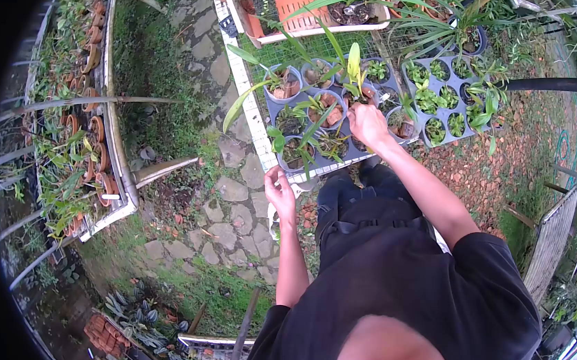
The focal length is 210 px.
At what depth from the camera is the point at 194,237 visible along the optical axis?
152.9cm

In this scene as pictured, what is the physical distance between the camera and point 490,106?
1.239ft

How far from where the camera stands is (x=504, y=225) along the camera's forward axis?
1.19 m

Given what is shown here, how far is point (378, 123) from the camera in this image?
1.361 ft

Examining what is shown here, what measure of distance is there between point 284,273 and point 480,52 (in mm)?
997

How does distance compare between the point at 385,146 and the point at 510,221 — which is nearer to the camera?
the point at 385,146

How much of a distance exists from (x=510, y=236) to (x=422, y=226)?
2165 mm

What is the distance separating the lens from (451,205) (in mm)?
301

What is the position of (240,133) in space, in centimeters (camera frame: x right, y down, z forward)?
(-31.0, -29.2, 130.0)

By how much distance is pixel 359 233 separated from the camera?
376mm

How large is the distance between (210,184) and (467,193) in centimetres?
195.2

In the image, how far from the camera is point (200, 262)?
5.200 ft

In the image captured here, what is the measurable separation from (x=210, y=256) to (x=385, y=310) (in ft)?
5.37

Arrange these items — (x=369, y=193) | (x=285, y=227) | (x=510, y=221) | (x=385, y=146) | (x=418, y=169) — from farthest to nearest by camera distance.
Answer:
(x=510, y=221) → (x=369, y=193) → (x=285, y=227) → (x=385, y=146) → (x=418, y=169)

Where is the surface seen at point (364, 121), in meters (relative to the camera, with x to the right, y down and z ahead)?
(0.161, -0.129, 0.427)

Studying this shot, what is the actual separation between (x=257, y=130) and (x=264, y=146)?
0.06 metres

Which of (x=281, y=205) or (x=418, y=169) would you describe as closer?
(x=418, y=169)

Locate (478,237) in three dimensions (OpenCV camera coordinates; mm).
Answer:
(298, 93, 227)

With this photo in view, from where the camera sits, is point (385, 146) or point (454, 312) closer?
point (454, 312)

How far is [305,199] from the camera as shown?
54.21 inches

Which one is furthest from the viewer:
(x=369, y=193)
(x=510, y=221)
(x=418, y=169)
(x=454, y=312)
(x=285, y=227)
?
(x=510, y=221)

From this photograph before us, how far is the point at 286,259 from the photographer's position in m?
0.48

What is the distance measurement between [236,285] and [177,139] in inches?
49.13
